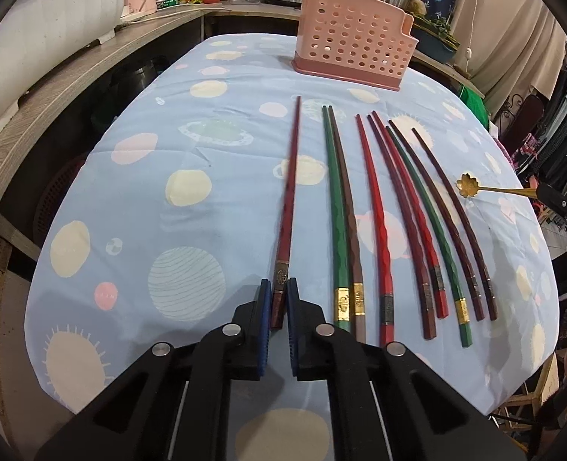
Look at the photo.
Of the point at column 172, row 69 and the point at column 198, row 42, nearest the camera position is the point at column 172, row 69.
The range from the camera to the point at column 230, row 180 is 0.165 m.
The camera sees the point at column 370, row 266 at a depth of 0.146 m.
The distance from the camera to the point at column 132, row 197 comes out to 0.146 m.
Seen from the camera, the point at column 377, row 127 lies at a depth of 0.230 m.
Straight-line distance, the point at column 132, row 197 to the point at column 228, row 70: 0.233 m.
